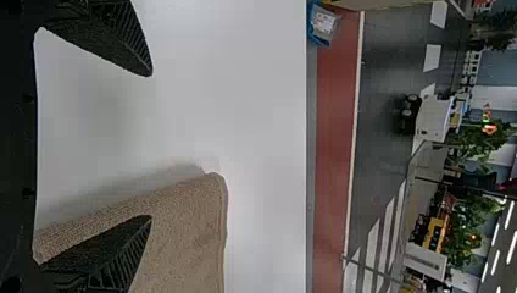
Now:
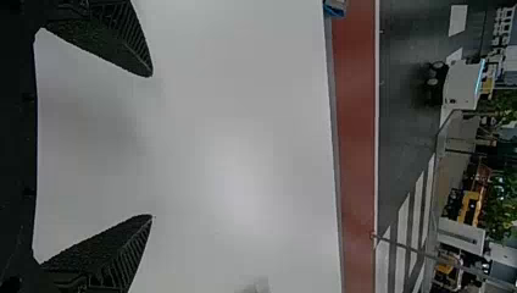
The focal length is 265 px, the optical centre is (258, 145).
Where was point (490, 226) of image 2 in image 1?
[452, 253]
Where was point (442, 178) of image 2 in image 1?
[411, 204]
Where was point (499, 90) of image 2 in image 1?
[465, 126]
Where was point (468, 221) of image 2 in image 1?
[433, 247]
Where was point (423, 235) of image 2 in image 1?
[390, 259]
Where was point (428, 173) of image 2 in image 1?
[398, 199]
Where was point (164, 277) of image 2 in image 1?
out of view
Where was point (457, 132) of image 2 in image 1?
[427, 161]
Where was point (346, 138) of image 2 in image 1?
[324, 161]
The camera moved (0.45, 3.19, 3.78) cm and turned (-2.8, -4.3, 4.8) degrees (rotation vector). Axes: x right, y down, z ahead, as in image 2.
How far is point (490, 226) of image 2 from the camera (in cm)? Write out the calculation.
Match in image 1: (452, 253)
Lens distortion: small
Without the rotation = (452, 253) rotated by (2.8, 4.3, -4.8) degrees = (489, 226)
Shift in x = 489 - 490 = -1 px, too small to triangulate
Estimated depth: about 710.2 cm
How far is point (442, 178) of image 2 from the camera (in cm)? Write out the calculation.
Match in image 1: (411, 204)
Lens distortion: small
Without the rotation = (411, 204) rotated by (2.8, 4.3, -4.8) degrees = (441, 179)
Shift in x = 441 - 442 = -1 px, too small to triangulate
Estimated depth: about 607.7 cm
